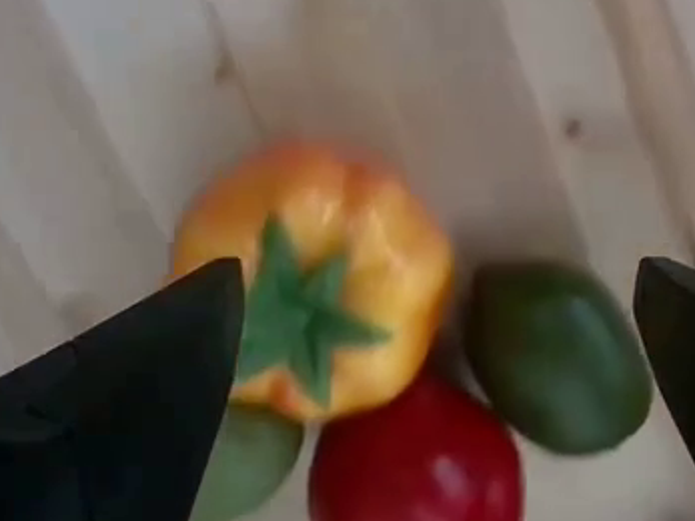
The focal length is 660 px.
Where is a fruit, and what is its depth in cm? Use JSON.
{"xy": [551, 345], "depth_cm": 20.1}
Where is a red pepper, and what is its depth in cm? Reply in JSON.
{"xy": [419, 469], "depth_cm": 18.7}
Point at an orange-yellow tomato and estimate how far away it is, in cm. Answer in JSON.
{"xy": [347, 209], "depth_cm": 17.4}
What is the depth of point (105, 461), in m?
0.06
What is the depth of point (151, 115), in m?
0.21
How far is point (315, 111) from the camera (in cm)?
21.7
